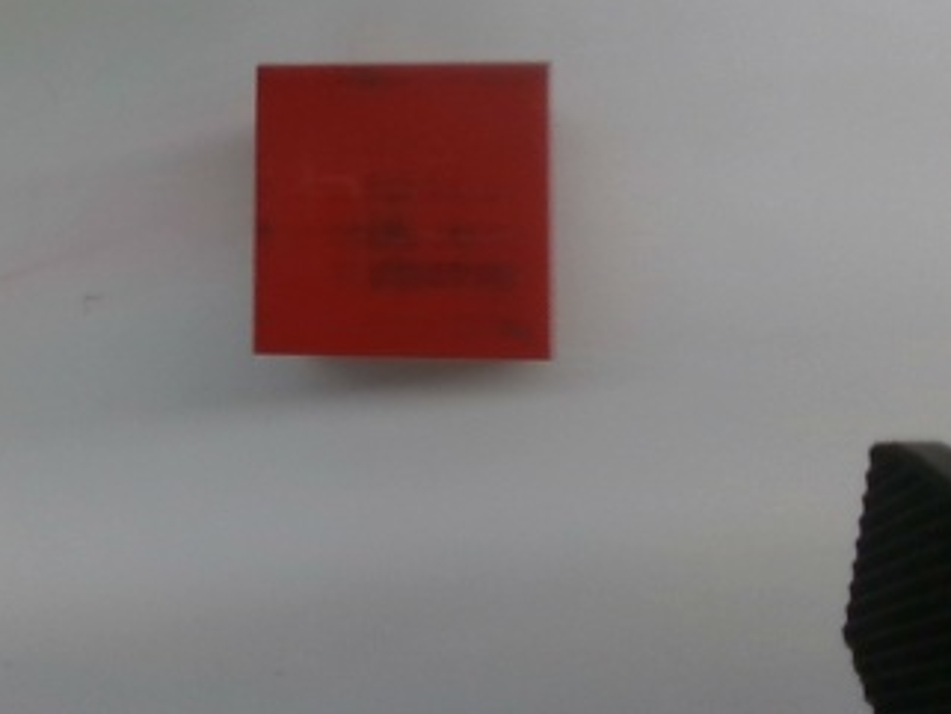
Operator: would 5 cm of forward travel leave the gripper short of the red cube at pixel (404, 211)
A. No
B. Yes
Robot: B.
